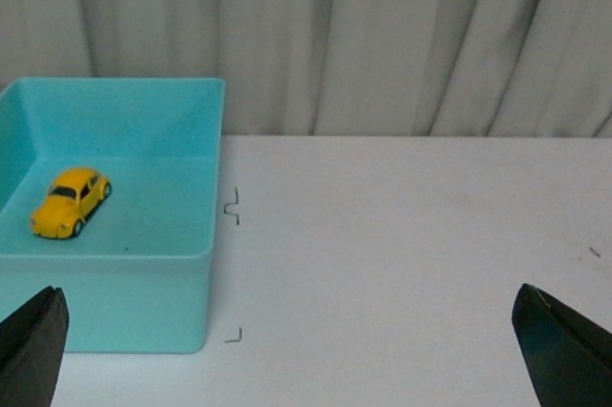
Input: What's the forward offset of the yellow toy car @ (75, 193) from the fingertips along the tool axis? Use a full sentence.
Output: The approach-axis offset between the TCP and the yellow toy car @ (75, 193) is 36.0 cm.
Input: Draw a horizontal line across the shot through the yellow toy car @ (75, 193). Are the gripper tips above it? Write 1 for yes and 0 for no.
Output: 0.
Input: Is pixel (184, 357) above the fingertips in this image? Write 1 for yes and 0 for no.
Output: 0.
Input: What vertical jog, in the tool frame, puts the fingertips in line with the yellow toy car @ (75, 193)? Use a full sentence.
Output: The TCP, moving up or down in the gripper frame to center on the yellow toy car @ (75, 193), needs to go 20.3 cm down.
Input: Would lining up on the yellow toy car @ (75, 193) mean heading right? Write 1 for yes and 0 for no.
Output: 0
